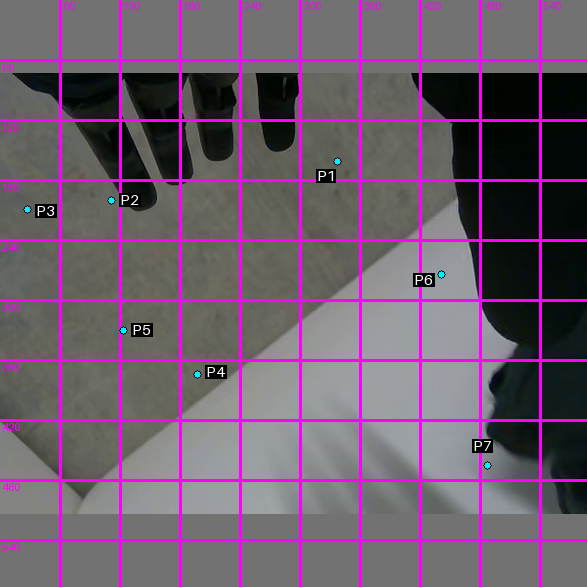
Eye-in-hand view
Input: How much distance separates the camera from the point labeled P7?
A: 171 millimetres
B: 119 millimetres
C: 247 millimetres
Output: C: 247 millimetres
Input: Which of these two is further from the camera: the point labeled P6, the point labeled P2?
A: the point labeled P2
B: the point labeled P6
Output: A: the point labeled P2
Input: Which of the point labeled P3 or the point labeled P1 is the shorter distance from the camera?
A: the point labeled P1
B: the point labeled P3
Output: B: the point labeled P3
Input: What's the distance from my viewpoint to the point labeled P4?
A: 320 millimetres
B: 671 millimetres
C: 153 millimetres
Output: B: 671 millimetres
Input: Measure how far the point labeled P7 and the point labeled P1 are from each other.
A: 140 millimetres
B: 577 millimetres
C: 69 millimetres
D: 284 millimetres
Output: B: 577 millimetres
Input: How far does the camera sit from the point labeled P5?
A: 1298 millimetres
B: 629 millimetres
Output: B: 629 millimetres
